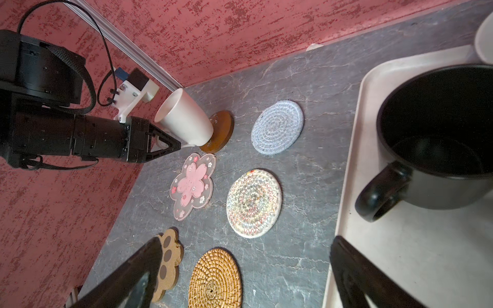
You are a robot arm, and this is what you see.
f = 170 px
Distance, please: fingertips to the black mug near column 439, row 134.
Options: 9.0 inches | 1.6 inches | 5.1 inches | 2.9 inches
9.0 inches
To center the gripper on the white mug near column 183, row 121, go left or right?
Options: left | right
left
Along the direction of approach, how far does the white mug near column 183, row 121 lie ahead of the tips?
Options: 10.1 inches | 5.1 inches | 2.5 inches
10.1 inches
